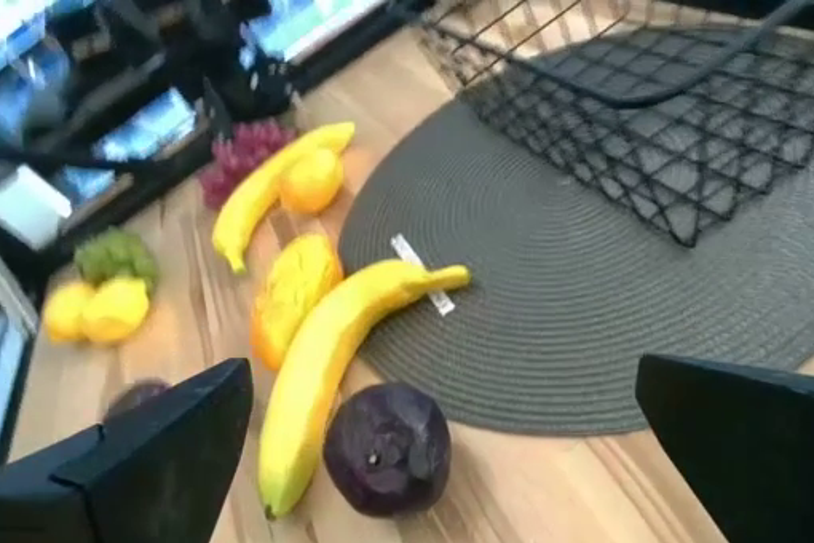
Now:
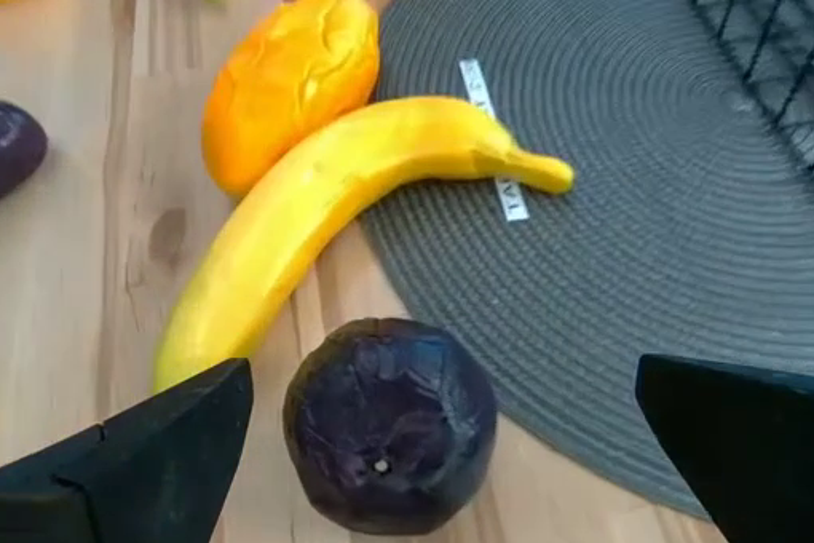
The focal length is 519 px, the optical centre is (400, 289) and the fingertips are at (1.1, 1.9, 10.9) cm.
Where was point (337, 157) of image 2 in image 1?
[324, 321]
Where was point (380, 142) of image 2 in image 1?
[347, 302]
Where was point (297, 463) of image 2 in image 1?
[339, 487]
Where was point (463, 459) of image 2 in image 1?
[427, 448]
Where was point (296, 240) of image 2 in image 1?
[316, 380]
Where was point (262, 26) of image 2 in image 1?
[267, 276]
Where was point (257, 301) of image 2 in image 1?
[303, 423]
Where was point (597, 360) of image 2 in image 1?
[521, 368]
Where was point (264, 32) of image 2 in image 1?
[267, 279]
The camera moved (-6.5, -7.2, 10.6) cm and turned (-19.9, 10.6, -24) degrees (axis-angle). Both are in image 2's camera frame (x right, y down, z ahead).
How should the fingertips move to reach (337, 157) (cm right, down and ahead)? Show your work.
Same point in image 1: (324, 321)
Lens distortion: small
Without the rotation = (324, 321) rotated by (19.9, -10.6, 24) degrees = (250, 79)
Parallax in x = 250 - 337 = -87 px
Pixels from centre = 250 - 400 = -150 px
Depth = (focal length * move right - pixels from centre * move ahead) / parallax = (519 * (-6.5) - (-150) * 10.6) / (-87) = (-3373.5 - (-1590)) / (-87) = -1783.5 / (-87) = 20.5 cm
Right of the camera = (x - centre x) * depth / focal length = (337 - 400) * 20.5 / 519 = -2.5 cm
Down from the camera = (y - centre y) * depth / focal length = (157 - 289) * 20.5 / 519 = -5.2 cm
Offset = (right, down, depth) - fingertips = (-2.5, -5.2, 20.5) - (1.1, 1.9, 10.9) = (-3.6, -7.1, 9.6) cm
Between the fingers? no
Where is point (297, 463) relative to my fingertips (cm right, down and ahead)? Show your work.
Same point in image 1: (339, 487)
Lens distortion: small
Without the rotation = (339, 487) rotated by (19.9, -10.6, 24) degrees = (208, 246)
Parallax in y = 246 - 463 = -217 px
Pixels from centre = 246 - 289 = -43 px
Depth = (focal length * move down - pixels from centre * move ahead) / parallax = (519 * (-7.2) - (-43) * 10.6) / (-217) = (-3736.8 - (-455.8)) / (-217) = -3281 / (-217) = 15.1 cm
Right of the camera = (x - centre x) * depth / focal length = (297 - 400) * 15.1 / 519 = -3.0 cm
Down from the camera = (y - centre y) * depth / focal length = (463 - 289) * 15.1 / 519 = 5.1 cm
Offset = (right, down, depth) - fingertips = (-3.0, 5.1, 15.1) - (1.1, 1.9, 10.9) = (-4.1, 3.2, 4.2) cm
Between the fingers? no
